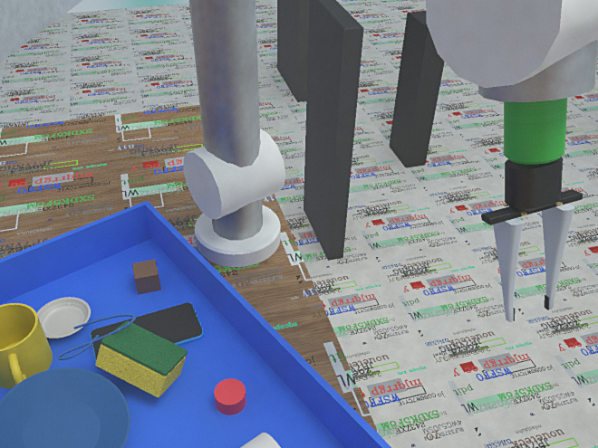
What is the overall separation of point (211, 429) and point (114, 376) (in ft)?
0.52

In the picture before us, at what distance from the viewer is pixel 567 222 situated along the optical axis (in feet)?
1.64

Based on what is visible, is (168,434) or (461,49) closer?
(461,49)

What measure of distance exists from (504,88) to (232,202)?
1.647 ft

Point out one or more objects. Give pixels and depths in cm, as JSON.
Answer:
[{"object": "bowl", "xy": [63, 317], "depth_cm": 84.4}, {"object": "block", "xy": [146, 277], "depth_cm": 87.0}, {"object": "sponge", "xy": [141, 358], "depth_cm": 71.4}, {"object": "mug", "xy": [8, 333], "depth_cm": 79.2}]

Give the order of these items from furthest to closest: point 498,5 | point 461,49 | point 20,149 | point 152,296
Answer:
point 20,149
point 152,296
point 461,49
point 498,5

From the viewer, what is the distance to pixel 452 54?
1.440 feet

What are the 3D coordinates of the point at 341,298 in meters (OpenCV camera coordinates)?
(0.156, 0.277, 2.171)

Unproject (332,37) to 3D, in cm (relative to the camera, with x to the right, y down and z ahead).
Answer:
(10.6, -58.5, 185.1)

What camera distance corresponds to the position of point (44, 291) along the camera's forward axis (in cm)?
88.9

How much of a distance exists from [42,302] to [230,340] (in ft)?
0.98

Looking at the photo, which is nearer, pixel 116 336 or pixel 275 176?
pixel 116 336

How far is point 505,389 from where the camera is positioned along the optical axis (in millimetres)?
1869

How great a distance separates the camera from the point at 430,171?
2.85 m

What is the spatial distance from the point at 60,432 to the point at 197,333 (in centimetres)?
21.5

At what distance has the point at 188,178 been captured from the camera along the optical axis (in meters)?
0.91

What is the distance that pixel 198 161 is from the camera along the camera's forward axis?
855 millimetres

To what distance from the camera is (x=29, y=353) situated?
2.407 feet
